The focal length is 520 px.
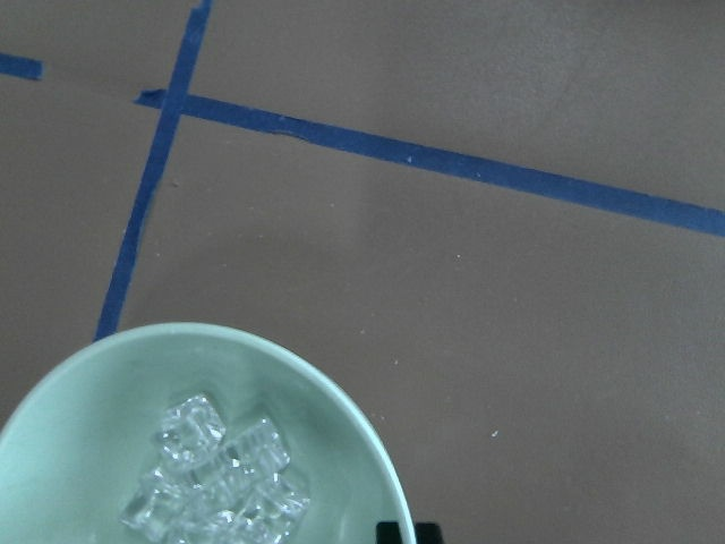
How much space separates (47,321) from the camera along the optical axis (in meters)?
0.233

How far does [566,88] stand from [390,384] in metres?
0.138

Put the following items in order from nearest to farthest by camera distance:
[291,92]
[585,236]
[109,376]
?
[109,376] < [585,236] < [291,92]

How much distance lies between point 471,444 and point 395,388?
36 mm

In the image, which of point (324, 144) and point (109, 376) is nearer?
point (109, 376)

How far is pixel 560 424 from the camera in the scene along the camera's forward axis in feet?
0.660

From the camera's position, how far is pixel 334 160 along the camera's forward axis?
8.68 inches

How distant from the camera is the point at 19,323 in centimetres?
23.5

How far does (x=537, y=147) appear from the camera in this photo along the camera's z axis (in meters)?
0.210

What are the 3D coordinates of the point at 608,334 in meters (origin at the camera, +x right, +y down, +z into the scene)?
(0.094, 0.025, 0.201)

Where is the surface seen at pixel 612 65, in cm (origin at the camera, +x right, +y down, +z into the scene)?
(9.9, -8.2, 20.8)

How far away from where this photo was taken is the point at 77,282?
23.3cm

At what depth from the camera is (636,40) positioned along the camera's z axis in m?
0.208

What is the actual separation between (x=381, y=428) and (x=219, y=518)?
6.8cm

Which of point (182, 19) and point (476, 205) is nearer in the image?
point (476, 205)

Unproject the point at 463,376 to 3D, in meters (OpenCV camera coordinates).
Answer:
(0.040, 0.042, 0.207)

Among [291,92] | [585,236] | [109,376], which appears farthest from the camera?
[291,92]

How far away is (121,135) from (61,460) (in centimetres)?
13.8

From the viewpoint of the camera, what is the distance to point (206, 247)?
0.739ft

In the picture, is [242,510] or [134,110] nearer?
[242,510]

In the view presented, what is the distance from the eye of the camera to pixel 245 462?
19.2 cm

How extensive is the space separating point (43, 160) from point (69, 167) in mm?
14

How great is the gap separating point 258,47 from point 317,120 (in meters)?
0.043
